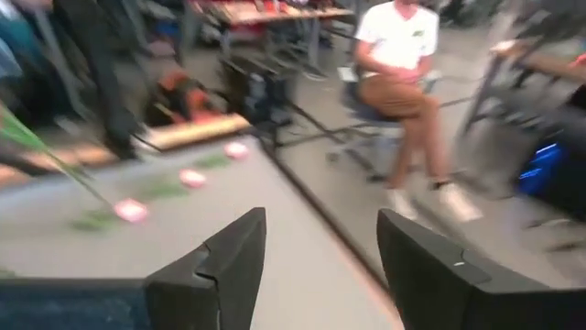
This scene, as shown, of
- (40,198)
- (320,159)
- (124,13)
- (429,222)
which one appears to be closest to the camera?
(124,13)

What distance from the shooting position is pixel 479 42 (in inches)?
200.87

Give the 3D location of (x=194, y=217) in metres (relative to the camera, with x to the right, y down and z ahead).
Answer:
(-0.226, 0.116, 0.672)

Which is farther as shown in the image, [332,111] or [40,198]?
[332,111]

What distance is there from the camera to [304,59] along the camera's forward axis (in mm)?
4111

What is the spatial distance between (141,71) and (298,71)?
1835 millimetres

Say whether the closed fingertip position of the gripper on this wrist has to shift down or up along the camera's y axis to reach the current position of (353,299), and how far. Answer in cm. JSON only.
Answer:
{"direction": "down", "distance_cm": 22.3}

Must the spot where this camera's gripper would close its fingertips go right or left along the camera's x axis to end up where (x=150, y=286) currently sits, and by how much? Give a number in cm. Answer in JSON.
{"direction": "left", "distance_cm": 2.7}

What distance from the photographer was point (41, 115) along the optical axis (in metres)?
2.40

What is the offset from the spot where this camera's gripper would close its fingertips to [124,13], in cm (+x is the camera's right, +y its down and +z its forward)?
(-19.9, -18.8, 21.7)

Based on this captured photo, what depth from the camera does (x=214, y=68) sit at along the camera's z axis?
367.5 cm

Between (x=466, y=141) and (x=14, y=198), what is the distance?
2.95 m

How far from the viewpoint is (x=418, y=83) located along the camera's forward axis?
6.101 ft

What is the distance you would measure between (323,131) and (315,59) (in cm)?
164.5

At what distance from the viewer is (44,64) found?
223.6 cm

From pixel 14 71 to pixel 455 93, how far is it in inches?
160.38

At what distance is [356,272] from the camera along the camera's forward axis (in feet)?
1.91

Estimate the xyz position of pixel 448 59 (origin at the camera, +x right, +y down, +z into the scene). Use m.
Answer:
(2.327, -1.621, 4.457)

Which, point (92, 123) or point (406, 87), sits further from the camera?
point (92, 123)

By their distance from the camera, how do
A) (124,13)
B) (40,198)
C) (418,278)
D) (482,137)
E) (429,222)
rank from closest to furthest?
(418,278)
(124,13)
(40,198)
(429,222)
(482,137)

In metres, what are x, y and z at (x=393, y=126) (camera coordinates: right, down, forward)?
(0.595, -0.243, 1.784)

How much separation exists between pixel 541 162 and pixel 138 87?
11.583 feet

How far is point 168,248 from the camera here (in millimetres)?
601

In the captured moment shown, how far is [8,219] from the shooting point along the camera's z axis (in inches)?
24.95

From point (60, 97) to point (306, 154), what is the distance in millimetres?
2064

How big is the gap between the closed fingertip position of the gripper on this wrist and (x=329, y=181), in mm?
2025

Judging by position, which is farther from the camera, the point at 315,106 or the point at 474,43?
the point at 474,43
